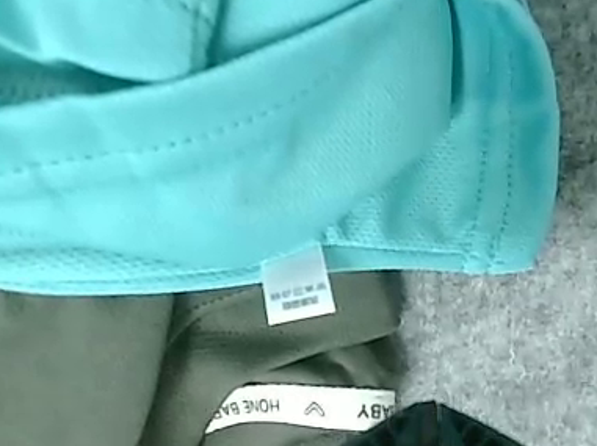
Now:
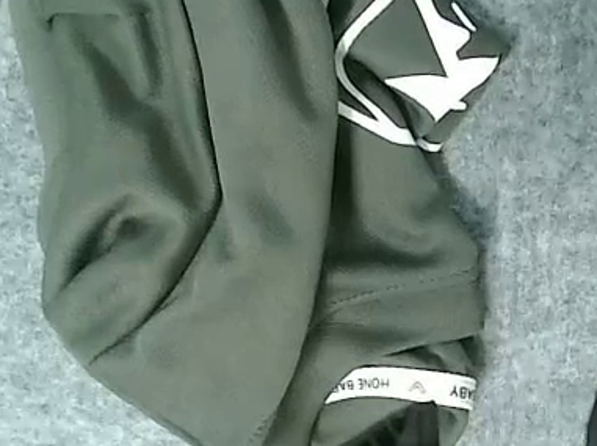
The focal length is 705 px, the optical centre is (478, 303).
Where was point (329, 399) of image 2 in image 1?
[211, 428]
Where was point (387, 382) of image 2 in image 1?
[278, 404]
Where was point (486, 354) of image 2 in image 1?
[408, 355]
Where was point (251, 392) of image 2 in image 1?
[89, 434]
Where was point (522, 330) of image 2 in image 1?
[451, 323]
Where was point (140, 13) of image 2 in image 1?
out of view
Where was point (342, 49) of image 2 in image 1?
out of view
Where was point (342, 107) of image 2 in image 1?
hidden
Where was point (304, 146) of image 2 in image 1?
hidden
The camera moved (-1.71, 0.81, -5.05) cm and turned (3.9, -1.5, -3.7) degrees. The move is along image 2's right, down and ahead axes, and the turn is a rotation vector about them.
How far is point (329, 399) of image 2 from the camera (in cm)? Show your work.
Same point in image 1: (211, 428)
Lens distortion: small
Corrected for the turn = (211, 428) rotated by (-3.9, 1.5, 3.7) degrees = (219, 460)
Disparity in x = 219 - 329 = -110 px
Pixels from centre = 219 - 478 = -259 px
Depth = (focal length × move right - pixels from centre × move ahead) / disparity = (705 × (-1.71) - (-259) × (-5.05)) / (-110) = (-1205.55 - 1307.95) / (-110) = -2513.5 / (-110) = 22.9 cm
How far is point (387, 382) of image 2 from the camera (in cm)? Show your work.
Same point in image 1: (278, 404)
Lens distortion: small
Corrected for the turn = (278, 404) rotated by (-3.9, 1.5, 3.7) degrees = (288, 440)
Disparity in x = 288 - 387 = -99 px
Pixels from centre = 288 - 478 = -190 px
Depth = (focal length × move right - pixels from centre × move ahead) / disparity = (705 × (-1.71) - (-190) × (-5.05)) / (-99) = (-1205.55 - 959.5) / (-99) = -2165.05 / (-99) = 21.9 cm
